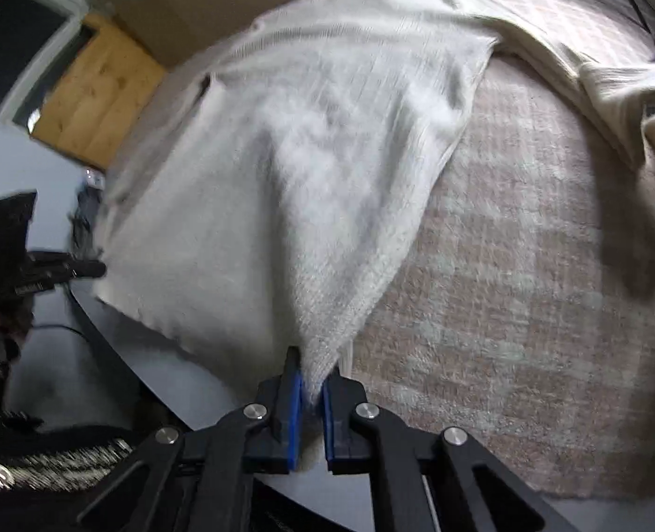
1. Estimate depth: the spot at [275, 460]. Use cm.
6.1
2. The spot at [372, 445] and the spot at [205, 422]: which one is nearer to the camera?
spot at [372, 445]
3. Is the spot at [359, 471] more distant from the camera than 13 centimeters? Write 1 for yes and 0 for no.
0
